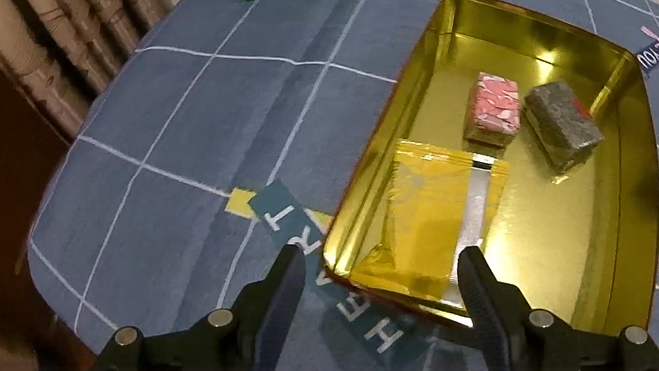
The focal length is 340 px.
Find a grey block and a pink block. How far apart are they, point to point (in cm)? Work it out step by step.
Grey block: at (563, 124), depth ≈ 20.6 cm
Pink block: at (494, 108), depth ≈ 21.5 cm
Offset across the image ≈ 5.0 cm
Depth offset = 21.5 − 20.6 = 0.9 cm
Distance = √(offset across the image² + depth offset²) = √(5.0² + 0.9²) = 5.1 cm
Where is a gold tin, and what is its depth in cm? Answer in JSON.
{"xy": [635, 221], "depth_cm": 17.3}
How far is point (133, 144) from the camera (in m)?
0.241
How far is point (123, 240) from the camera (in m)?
0.197
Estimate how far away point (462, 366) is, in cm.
16.0
